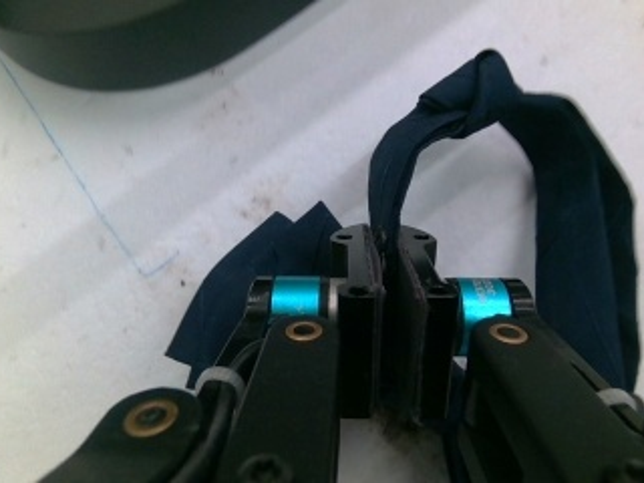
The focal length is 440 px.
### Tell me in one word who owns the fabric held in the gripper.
Unknown

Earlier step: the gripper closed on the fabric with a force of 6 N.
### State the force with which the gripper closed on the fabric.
6 N

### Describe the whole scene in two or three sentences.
A black robotic gripper with bright blue metallic parts is pinching a strip of dark navy fabric over a white, slightly stained surface. The fabric loops up and around to the right, with its ends showing on the left. Part of a dark, rounded object is visible in the top left corner, and a thin blue line is drawn on the surface.

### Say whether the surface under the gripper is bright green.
No, it's whitish.

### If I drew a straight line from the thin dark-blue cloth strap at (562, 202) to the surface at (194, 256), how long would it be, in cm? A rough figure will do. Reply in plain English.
The thin dark-blue cloth strap at (562, 202) and the surface at (194, 256) sit about 11 centimetres from each other.

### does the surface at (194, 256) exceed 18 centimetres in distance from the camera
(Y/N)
N.

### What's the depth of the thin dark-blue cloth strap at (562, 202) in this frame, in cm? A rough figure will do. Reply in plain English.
In this image, the depth of the thin dark-blue cloth strap at (562, 202) is roughly 10 centimetres.

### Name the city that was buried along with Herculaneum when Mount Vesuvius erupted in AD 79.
Pompeii was buried along with Herculaneum in that eruption.

